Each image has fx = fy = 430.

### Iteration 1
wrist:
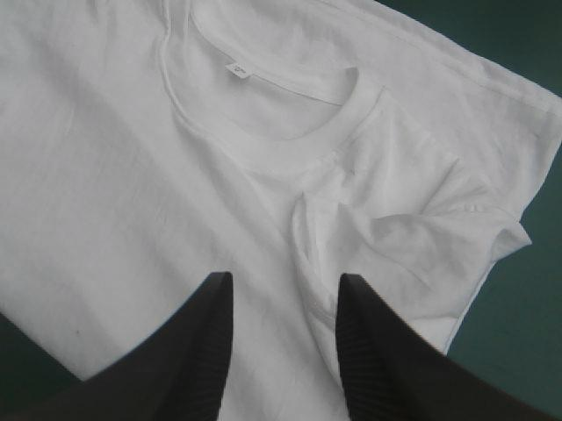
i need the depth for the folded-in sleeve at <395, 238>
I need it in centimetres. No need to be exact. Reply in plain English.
The depth is 27 cm.
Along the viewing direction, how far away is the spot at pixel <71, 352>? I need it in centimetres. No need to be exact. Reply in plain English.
It's about 28 cm away.

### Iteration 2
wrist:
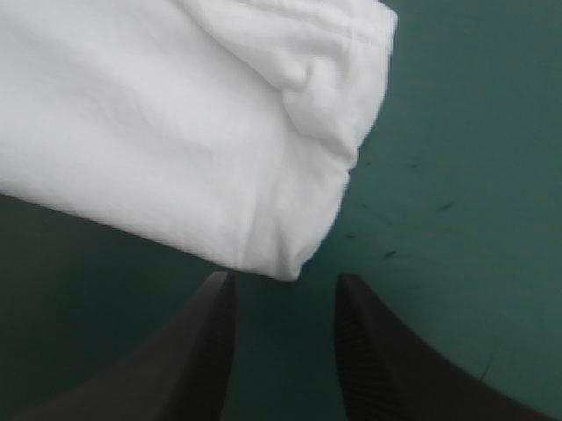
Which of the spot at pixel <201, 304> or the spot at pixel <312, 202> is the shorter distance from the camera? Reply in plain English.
The spot at pixel <201, 304>, I think.

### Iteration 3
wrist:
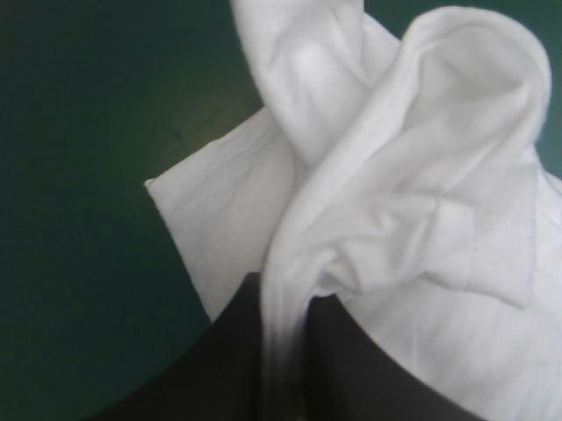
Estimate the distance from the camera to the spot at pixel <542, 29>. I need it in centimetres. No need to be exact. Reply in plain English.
The spot at pixel <542, 29> sits about 16 cm away.
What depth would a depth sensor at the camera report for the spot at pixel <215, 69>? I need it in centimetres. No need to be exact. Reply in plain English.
Its depth is about 19 cm.
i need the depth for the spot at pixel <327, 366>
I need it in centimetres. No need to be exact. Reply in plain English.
It's 8 cm away.
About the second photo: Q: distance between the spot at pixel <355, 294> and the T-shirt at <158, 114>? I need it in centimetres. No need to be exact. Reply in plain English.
The distance is about 13 cm.
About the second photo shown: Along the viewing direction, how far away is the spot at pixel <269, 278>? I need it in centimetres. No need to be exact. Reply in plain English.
It's 19 cm away.
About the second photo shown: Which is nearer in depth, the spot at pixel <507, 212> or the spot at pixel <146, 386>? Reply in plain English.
The spot at pixel <146, 386>.
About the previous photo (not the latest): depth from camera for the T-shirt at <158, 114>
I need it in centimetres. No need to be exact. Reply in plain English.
Roughly 19 cm.
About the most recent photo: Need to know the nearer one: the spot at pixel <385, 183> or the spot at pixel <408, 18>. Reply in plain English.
The nearer one is the spot at pixel <385, 183>.
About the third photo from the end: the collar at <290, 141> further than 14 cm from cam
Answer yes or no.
Yes.
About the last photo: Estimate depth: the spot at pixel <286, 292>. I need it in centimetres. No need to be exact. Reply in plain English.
Roughly 11 cm from the viewpoint.
